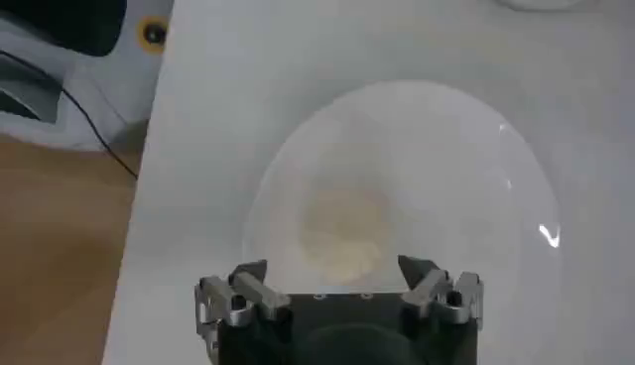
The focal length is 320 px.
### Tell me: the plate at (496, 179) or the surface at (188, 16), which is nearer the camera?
The surface at (188, 16)

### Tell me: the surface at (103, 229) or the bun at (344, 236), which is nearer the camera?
The bun at (344, 236)

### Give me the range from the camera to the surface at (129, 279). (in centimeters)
26.3 cm

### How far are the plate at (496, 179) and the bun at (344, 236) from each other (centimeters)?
16.5 cm

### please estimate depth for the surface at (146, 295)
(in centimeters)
26.6 cm

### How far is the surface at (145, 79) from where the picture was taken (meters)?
0.757 m

